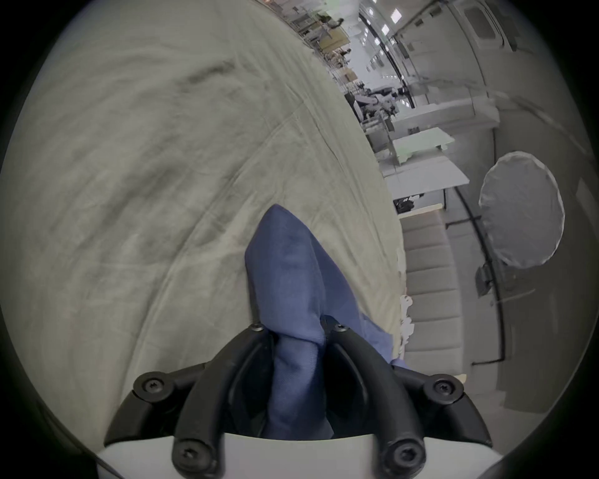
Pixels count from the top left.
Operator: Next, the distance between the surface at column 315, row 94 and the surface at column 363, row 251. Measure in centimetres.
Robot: 32.4 cm.
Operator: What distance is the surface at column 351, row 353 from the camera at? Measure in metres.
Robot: 0.066 m.
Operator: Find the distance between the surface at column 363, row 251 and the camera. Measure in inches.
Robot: 11.5 in.
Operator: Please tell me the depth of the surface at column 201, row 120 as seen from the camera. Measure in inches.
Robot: 3.2 in.
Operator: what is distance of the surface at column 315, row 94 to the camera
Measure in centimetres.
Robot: 27.8 cm.
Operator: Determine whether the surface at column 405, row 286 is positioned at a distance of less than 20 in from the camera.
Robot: No.
